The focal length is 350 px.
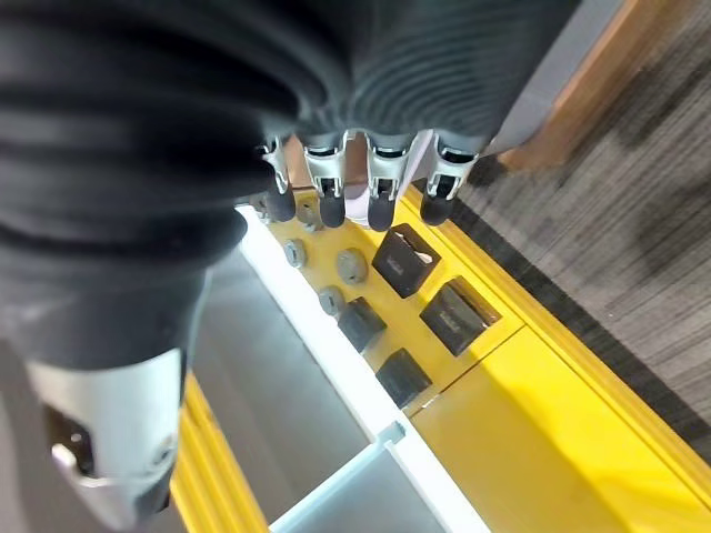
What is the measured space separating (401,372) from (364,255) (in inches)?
10.74

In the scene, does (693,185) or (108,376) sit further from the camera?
(693,185)

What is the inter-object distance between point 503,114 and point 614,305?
2.428ft

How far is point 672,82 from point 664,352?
1.434 feet

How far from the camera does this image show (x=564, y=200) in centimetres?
65.9

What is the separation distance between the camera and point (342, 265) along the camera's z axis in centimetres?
83.1

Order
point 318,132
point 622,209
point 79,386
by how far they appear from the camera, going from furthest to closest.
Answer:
point 622,209 → point 318,132 → point 79,386

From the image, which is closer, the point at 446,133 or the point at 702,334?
the point at 446,133

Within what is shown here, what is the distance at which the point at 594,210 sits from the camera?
629 mm

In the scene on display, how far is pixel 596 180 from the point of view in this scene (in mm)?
613

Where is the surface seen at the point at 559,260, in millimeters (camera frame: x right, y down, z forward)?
(443, -51, 703)

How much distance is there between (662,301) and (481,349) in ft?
1.01

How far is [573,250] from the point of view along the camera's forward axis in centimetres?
67.6

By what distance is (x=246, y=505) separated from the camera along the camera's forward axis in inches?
11.42

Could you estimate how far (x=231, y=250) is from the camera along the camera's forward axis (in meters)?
0.07

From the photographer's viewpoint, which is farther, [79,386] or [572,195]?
[572,195]

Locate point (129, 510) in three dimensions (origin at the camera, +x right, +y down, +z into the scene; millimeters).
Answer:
(-38, 42, 66)

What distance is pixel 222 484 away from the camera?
29.3 cm

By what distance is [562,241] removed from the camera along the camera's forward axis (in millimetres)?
688

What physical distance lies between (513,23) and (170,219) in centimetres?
7.0

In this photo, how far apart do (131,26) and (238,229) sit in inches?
1.39

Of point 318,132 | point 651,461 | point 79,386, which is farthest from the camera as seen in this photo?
point 651,461

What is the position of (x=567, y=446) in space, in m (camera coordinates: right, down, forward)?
(0.387, 0.270, 0.595)
